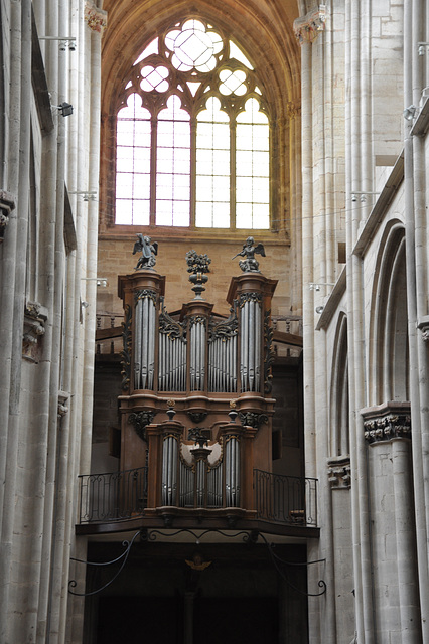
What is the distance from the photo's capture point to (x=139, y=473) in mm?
22859

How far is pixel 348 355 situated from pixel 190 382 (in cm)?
521

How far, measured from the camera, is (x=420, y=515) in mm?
13969

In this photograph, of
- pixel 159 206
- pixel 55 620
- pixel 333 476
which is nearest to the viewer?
pixel 55 620

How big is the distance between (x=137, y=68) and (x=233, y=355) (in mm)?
10231

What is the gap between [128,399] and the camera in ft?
76.9

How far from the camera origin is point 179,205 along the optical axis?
99.0 feet

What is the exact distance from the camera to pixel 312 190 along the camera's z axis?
25016 mm

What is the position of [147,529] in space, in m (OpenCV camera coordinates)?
(-1.23, 3.81, 21.91)

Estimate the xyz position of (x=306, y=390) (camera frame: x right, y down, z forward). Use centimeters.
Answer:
(182, 136, 2358)

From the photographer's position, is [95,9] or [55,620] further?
[95,9]

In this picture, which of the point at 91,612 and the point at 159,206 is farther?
the point at 159,206

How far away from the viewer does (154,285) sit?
24.3 meters

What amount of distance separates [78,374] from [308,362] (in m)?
4.76

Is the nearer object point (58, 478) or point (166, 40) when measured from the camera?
point (58, 478)

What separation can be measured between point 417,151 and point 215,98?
16779 mm

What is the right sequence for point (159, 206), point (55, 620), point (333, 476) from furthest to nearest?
point (159, 206) > point (333, 476) > point (55, 620)

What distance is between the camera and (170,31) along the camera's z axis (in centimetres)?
3136

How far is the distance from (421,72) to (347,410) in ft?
27.3

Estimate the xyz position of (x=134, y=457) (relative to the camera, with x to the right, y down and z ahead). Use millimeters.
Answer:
(-1549, 2621, 23109)

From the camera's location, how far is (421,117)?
569 inches

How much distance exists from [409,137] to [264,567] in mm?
12888

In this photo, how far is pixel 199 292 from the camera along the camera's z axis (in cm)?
2466
